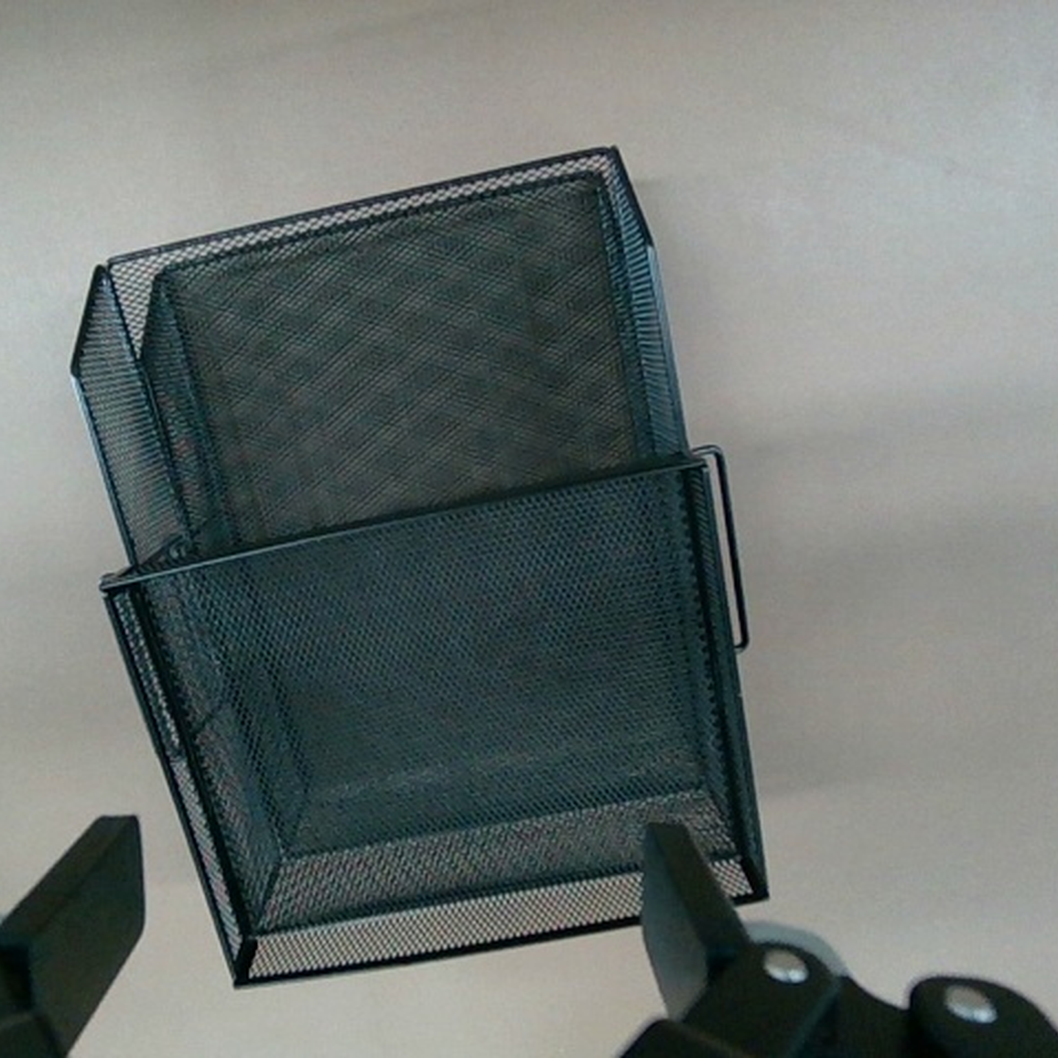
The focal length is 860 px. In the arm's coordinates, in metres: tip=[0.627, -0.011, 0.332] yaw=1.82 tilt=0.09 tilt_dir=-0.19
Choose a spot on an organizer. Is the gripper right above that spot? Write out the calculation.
Organizer: at (435, 695)
Going straight down, the gripper lands at: (454, 522)
Gap right in the image: about -0.013 m
Gap up in the image: about -0.104 m
Image right, in the arm's axes = (cos(yaw), sin(yaw)) = (cos(1.82), sin(1.82)) = (-0.247, 0.969)
Image up, in the arm's axes = (-sin(yaw), cos(yaw)) = (-0.969, -0.247)
Move = gap right * image right + gap up * image up = -0.013 * (-0.247, 0.969) + (-0.104) * (-0.969, -0.247) = (0.104, 0.013) m
Goal = tip + move = (0.627, -0.011) + (0.104, 0.013) = (0.731, 0.002) m
Length of the move = sqrt(0.104^2 + 0.013^2) = 0.105 m
Lined up (within 0.02 m)? 0.105 >= 0.02, so no
